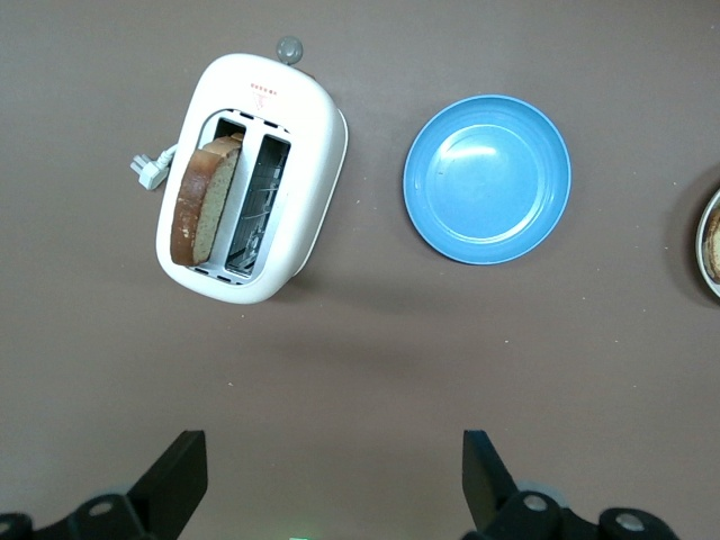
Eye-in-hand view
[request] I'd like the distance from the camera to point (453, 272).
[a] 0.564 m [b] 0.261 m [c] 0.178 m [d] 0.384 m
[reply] [a] 0.564 m
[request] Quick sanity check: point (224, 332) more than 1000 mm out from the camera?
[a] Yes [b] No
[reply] [b] No
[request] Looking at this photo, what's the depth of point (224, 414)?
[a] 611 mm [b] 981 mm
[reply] [a] 611 mm
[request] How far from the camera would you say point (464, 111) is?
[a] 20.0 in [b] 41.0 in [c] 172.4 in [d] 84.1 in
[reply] [a] 20.0 in
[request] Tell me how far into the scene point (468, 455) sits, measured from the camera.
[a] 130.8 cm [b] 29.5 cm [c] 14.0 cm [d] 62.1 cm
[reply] [c] 14.0 cm
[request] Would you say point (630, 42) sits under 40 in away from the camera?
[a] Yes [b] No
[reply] [a] Yes
